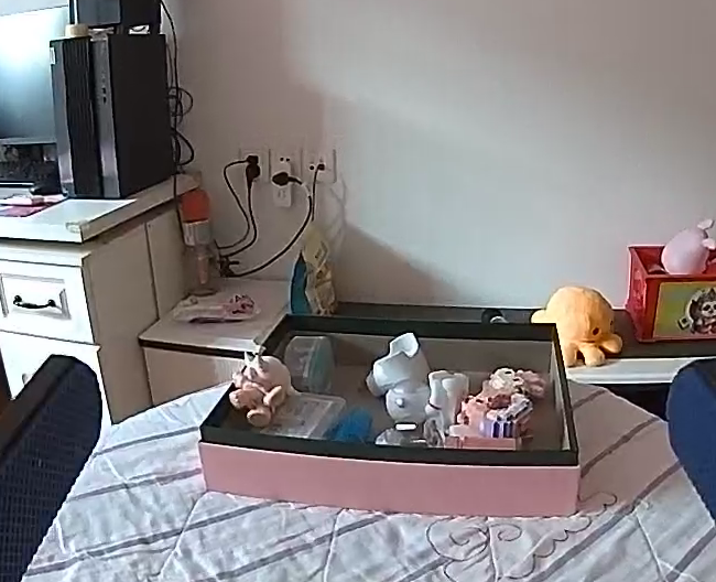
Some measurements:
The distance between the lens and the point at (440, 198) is 1.58 m.
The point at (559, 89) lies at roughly 1.45 m from the camera.
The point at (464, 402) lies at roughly 0.55 m from the camera.
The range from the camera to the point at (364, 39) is 1.50 m.
